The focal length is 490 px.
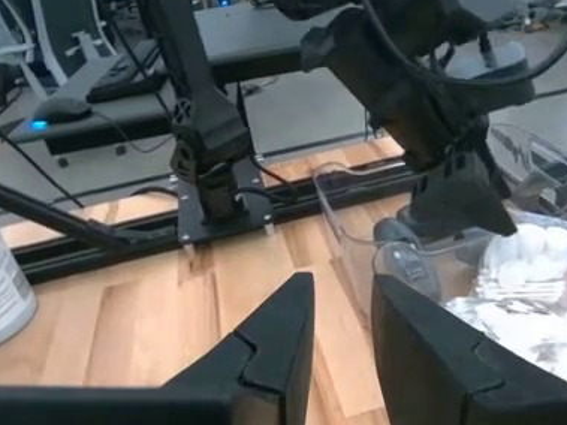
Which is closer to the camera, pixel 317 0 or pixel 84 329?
pixel 317 0

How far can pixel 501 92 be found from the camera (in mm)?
332

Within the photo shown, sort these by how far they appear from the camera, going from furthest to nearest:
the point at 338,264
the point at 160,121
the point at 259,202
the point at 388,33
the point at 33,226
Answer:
1. the point at 160,121
2. the point at 33,226
3. the point at 259,202
4. the point at 338,264
5. the point at 388,33

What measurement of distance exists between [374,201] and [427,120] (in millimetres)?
309

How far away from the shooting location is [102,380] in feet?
1.564

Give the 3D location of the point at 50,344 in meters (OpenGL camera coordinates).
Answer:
(-0.251, -0.142, -0.532)

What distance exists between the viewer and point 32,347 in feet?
1.754

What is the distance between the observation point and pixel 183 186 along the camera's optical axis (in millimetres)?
741

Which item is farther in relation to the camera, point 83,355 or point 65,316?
point 65,316

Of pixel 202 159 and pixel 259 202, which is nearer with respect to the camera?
pixel 202 159

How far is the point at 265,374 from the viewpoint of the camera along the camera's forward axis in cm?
6.2

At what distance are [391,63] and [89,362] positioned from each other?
408 mm

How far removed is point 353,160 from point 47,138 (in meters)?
0.602

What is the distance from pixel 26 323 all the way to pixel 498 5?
567 mm

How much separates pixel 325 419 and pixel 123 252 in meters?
0.357

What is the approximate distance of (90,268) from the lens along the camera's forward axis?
63.7 cm

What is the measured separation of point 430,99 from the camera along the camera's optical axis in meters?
0.350

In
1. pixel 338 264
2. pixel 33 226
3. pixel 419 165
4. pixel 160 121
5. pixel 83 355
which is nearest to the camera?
pixel 419 165

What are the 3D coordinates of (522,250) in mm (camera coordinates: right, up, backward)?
(210, -33, -414)

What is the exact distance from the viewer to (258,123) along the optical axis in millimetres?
3325

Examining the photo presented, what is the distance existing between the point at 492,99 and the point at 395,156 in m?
0.387

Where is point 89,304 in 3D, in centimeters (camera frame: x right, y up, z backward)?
(-22.8, -10.8, -57.9)

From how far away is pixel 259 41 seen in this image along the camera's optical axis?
0.948 metres
